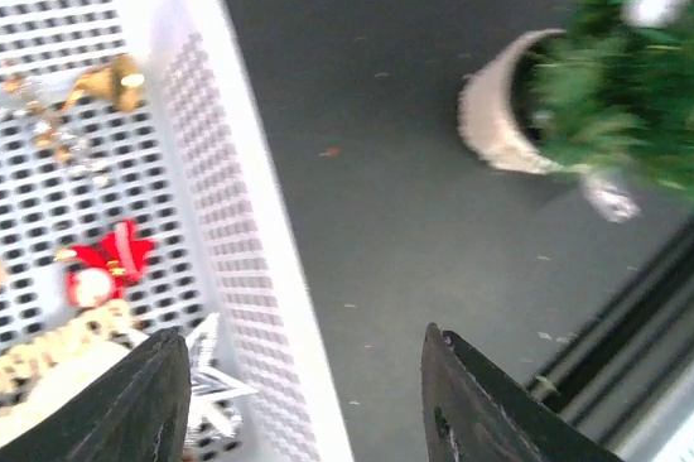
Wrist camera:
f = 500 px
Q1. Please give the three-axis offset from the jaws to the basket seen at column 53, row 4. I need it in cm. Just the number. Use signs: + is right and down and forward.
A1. (-13.7, -4.5, 20.2)

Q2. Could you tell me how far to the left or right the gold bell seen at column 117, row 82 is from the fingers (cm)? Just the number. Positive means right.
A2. -12.4

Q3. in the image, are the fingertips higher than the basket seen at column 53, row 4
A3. no

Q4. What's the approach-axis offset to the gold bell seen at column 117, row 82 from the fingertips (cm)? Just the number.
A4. 24.0

